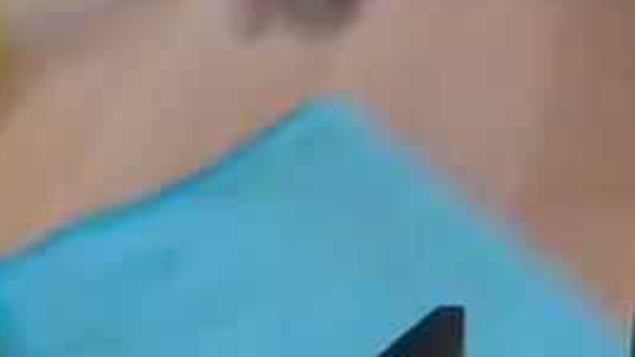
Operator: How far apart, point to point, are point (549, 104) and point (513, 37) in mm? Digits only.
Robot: 49
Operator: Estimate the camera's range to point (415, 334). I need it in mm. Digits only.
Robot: 96
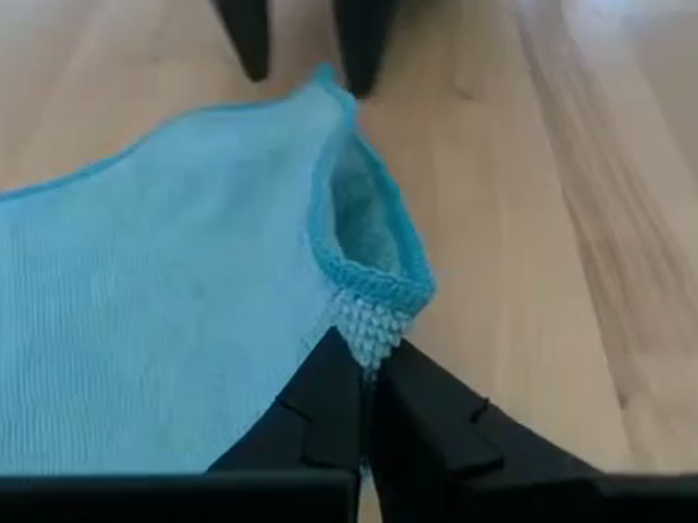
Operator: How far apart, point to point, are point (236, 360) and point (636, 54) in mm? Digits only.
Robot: 226
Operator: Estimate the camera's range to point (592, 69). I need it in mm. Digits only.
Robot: 274
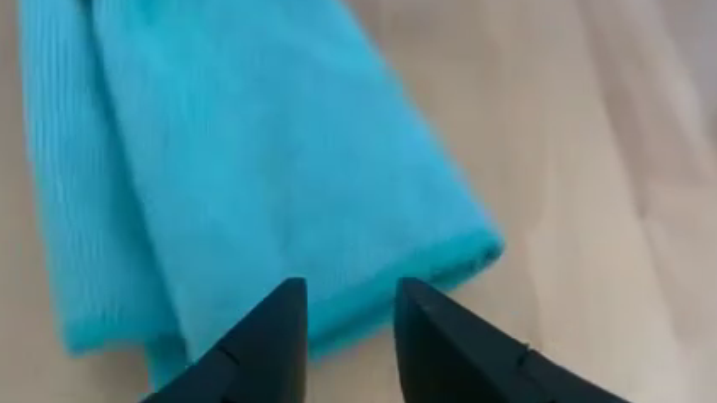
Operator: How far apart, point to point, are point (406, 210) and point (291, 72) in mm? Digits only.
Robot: 57
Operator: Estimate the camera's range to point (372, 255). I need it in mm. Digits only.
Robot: 141
